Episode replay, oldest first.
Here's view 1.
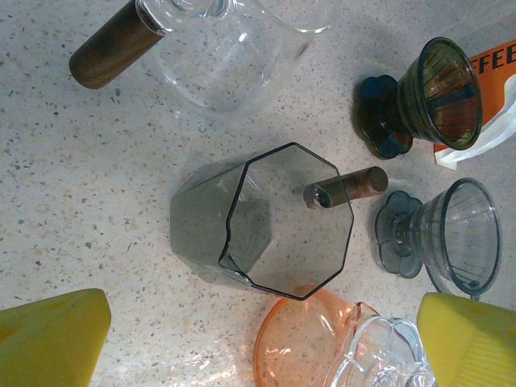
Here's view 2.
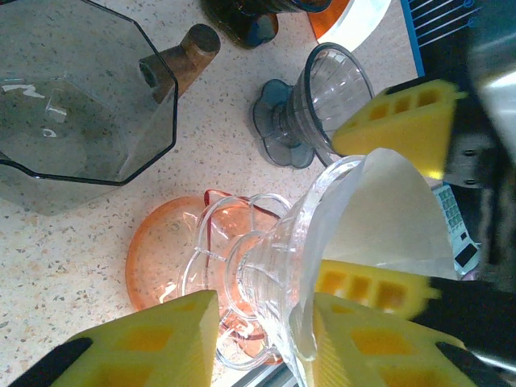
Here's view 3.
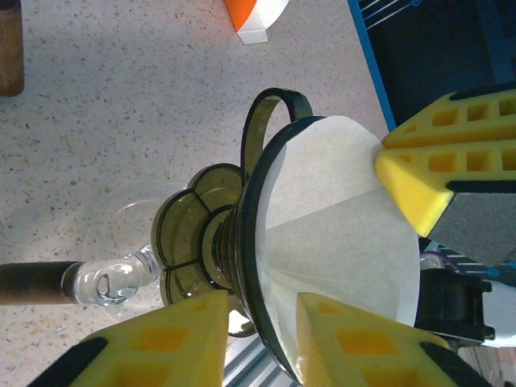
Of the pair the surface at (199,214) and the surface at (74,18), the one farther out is the surface at (74,18).
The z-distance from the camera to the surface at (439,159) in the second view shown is 15 centimetres.
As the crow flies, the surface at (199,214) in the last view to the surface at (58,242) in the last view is 13 centimetres.
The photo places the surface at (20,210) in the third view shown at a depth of 21 centimetres.
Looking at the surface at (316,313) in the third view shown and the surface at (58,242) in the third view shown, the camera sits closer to the surface at (316,313) in the third view shown.
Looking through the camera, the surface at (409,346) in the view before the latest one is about 6 centimetres away.
